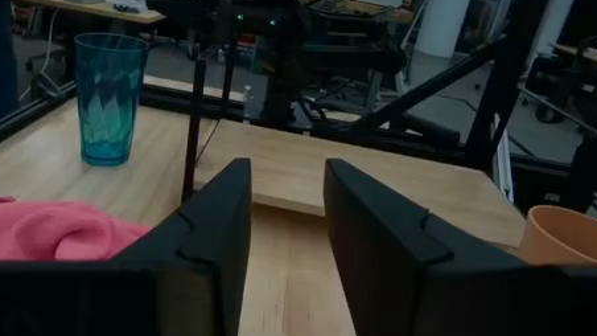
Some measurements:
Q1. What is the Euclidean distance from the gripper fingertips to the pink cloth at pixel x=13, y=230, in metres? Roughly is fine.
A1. around 0.34 metres

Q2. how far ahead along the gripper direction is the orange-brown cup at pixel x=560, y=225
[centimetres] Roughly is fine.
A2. around 22 centimetres

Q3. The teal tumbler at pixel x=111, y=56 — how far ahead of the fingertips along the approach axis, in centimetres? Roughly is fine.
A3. around 38 centimetres

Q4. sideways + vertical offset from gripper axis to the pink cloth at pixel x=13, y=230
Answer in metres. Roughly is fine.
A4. 0.22 metres to the left, 0.16 metres down

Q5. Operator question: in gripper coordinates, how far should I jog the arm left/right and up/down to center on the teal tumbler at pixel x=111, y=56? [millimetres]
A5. 178 millimetres to the left, 55 millimetres down

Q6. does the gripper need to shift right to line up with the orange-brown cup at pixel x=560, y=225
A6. yes

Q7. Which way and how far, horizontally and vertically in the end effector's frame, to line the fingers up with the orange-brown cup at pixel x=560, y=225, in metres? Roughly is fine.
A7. 0.26 metres to the right, 0.17 metres down

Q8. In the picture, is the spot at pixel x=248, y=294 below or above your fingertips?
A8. below

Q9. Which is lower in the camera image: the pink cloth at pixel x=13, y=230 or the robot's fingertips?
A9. the pink cloth at pixel x=13, y=230

